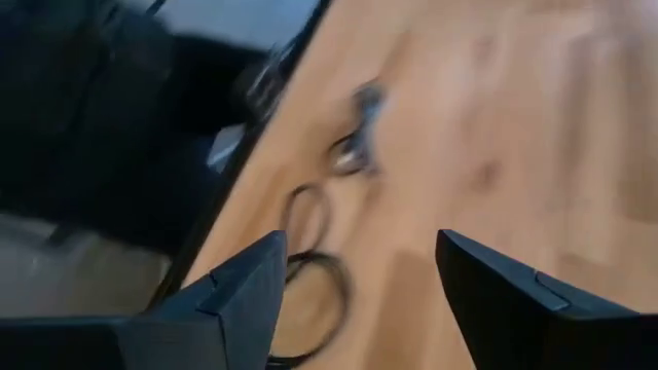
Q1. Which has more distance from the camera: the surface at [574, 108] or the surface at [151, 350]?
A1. It would be the surface at [574, 108].

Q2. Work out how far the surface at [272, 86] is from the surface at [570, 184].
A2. roughly 0.342 m

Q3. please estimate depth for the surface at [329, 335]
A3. The camera is 0.292 m from the surface at [329, 335].

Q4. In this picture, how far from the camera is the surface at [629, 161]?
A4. That's 0.329 m.

